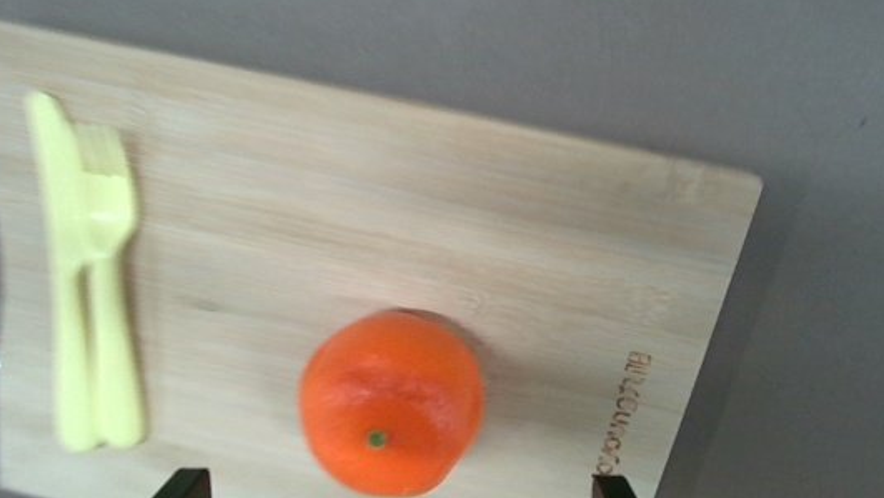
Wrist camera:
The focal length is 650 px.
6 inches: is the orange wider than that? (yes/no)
no

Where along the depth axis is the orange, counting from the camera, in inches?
I'd say 9.6 inches.

